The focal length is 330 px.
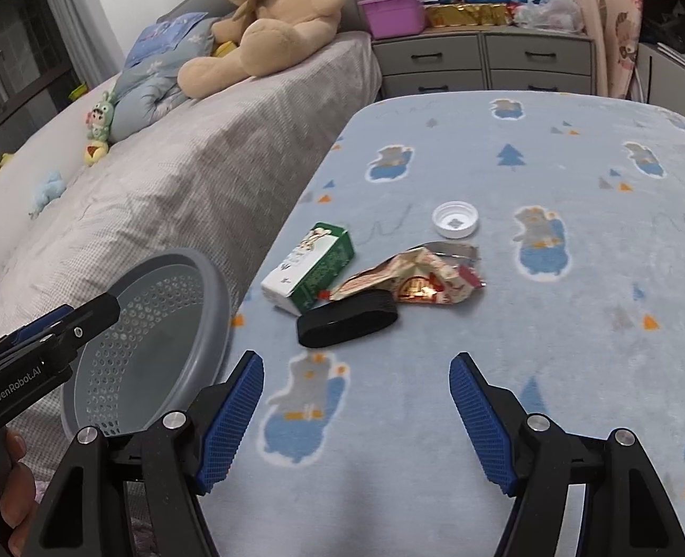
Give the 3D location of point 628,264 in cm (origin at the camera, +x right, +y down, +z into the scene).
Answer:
(23.4, -1.0, 18.9)

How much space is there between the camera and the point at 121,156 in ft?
2.66

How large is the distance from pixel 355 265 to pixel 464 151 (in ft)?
0.69

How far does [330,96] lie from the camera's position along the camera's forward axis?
0.89m

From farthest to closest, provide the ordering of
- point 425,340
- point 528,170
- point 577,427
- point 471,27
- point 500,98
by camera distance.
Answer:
point 471,27
point 500,98
point 528,170
point 425,340
point 577,427

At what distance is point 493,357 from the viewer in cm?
19.1

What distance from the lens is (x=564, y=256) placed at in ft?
0.72

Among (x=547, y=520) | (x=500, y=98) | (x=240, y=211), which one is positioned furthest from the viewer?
(x=240, y=211)

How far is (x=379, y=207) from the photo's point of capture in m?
0.33

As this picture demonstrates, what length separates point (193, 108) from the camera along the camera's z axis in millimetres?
898

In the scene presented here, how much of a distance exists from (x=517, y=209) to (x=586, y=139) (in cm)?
19.6

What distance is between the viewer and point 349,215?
1.091 ft

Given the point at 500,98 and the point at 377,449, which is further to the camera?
the point at 500,98

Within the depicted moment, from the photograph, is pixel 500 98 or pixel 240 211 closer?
pixel 500 98

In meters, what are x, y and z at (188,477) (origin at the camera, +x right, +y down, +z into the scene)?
(-0.037, 0.047, 0.060)

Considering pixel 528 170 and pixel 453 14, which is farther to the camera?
pixel 453 14

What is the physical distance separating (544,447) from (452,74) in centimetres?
140.2

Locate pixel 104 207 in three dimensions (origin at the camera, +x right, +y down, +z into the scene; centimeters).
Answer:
(-44.7, -12.9, 47.7)

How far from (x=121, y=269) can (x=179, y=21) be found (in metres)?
1.47

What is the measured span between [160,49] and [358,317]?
1.67 metres

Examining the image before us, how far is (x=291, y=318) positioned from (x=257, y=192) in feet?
1.64

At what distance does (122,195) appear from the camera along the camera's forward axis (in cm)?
47.1

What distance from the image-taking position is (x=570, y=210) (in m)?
0.25
